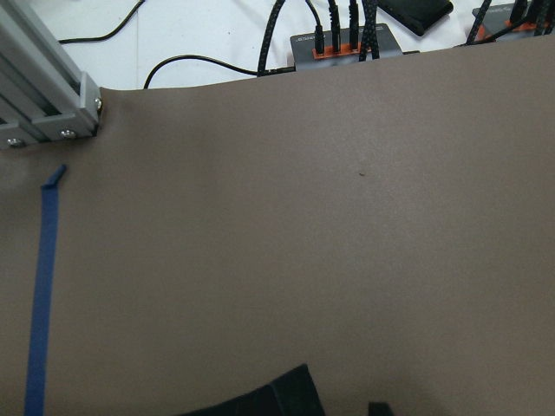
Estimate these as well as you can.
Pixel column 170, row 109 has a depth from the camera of 10.2 in.
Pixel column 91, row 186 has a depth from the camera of 9.6 in.
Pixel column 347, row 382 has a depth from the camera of 7.7 in.
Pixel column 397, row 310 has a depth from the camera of 8.1 in.
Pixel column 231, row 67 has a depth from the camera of 15.5 in.
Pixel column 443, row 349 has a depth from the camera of 7.8 in.
